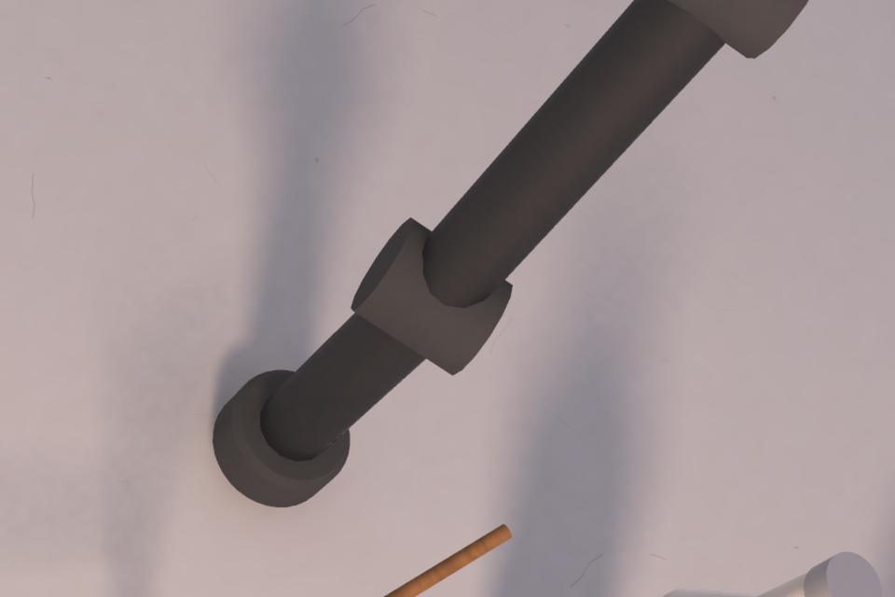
Q1. The surface at x=860, y=167 is how far from the camera?
1) 94.1 cm 2) 151.5 cm
A1. 2

Q2. which one is more distant the surface at x=486, y=288 or the surface at x=565, y=58
1) the surface at x=486, y=288 2) the surface at x=565, y=58
A2. 2

Q3. Looking at this photo, what's the depth of the surface at x=569, y=80?
1) 361.2 cm 2) 92.8 cm 3) 47.0 cm 4) 183.0 cm
A3. 2

Q4. From the camera, how far is the surface at x=575, y=32?
1) 96.7 cm 2) 64.9 cm 3) 144.0 cm 4) 43.6 cm
A4. 3

Q5. does the camera sit more than 150 cm from the surface at x=258, y=400
1) No 2) Yes
A5. 1

Q6. Camera distance of the surface at x=343, y=339?
1) 65.7 cm 2) 106.5 cm 3) 40.6 cm
A6. 2

Q7. How far off is the surface at x=343, y=339 from the surface at x=569, y=80?
1) 74.9 cm 2) 20.8 cm 3) 142.2 cm 4) 39.4 cm
A7. 2

